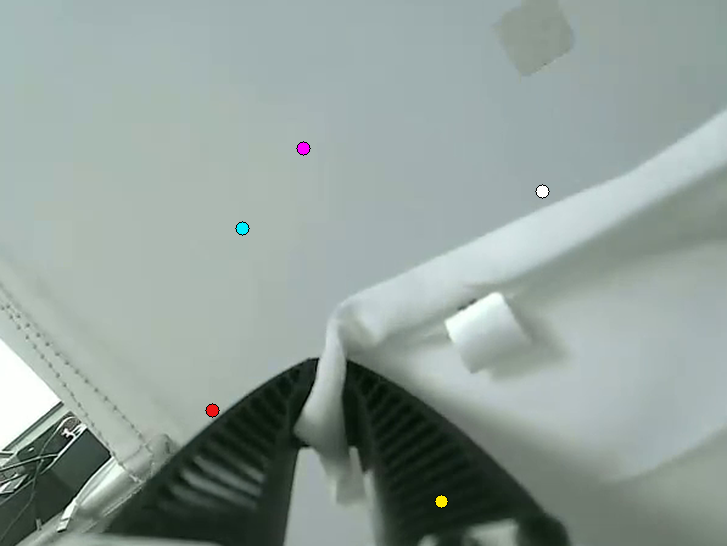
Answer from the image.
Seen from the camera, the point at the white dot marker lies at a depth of 495 mm.
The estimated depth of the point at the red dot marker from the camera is 575 mm.
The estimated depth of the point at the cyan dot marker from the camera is 524 mm.
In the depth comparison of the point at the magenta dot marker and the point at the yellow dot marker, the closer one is the point at the yellow dot marker.
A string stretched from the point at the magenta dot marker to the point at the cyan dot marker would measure 96 mm.
